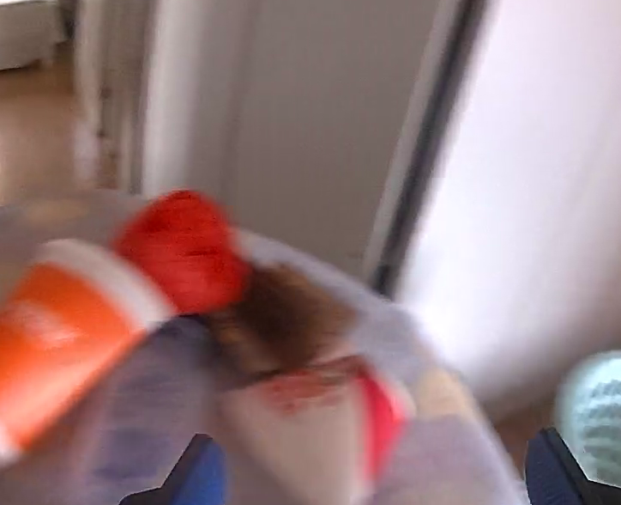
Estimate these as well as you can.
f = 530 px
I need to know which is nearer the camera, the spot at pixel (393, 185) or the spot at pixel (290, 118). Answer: The spot at pixel (393, 185), it seems.
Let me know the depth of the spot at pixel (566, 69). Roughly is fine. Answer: It's about 595 millimetres away.
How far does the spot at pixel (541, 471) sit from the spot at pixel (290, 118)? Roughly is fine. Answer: Close to 834 millimetres.
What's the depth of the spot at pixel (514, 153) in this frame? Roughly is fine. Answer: Approximately 643 millimetres.
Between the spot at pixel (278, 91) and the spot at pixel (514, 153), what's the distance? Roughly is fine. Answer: 446 millimetres
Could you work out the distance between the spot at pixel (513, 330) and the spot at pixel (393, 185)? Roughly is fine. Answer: 488 millimetres
